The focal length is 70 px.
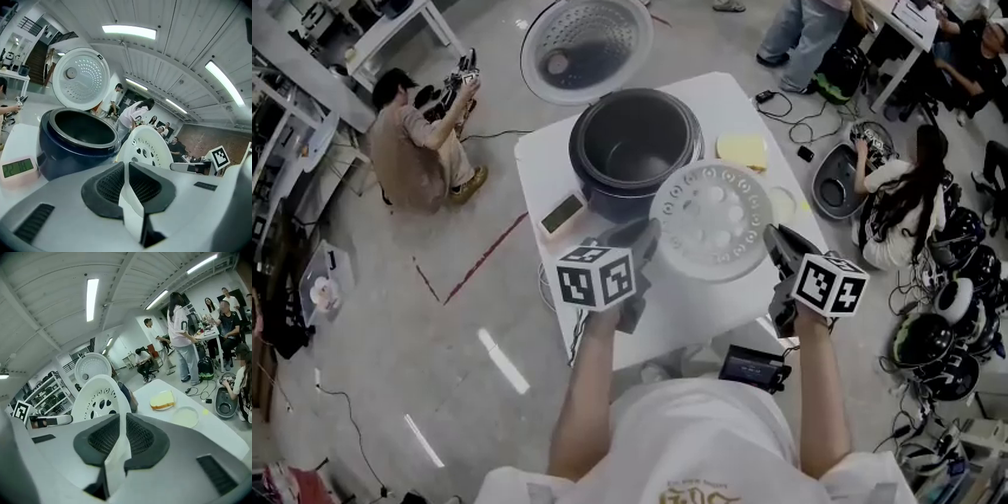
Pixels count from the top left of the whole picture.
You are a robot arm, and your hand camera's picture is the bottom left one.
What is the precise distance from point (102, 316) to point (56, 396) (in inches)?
134.15

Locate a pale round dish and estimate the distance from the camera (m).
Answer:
(186, 416), 0.218 m

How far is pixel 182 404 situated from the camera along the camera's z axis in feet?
0.996

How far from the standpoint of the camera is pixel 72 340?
2.512 metres

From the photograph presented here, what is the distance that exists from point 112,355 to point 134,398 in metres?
5.569

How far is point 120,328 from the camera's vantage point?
3.563 metres

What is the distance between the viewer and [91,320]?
5.373 feet

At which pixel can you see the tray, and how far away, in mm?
(97,396), 194 mm

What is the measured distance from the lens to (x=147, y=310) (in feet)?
9.575

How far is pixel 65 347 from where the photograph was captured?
2397mm

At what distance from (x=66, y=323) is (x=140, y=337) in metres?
2.959

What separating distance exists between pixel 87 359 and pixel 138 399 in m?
0.481

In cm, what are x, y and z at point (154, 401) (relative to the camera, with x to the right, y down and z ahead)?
(16.6, 13.2, 40.6)

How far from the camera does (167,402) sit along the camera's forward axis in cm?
34.0

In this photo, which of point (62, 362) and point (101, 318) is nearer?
point (101, 318)

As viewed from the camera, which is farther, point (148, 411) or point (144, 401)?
point (144, 401)

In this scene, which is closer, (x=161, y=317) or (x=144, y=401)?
(x=144, y=401)

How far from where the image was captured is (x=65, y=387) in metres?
2.430

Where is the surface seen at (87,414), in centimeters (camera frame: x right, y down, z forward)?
(-11.2, 10.8, 19.0)
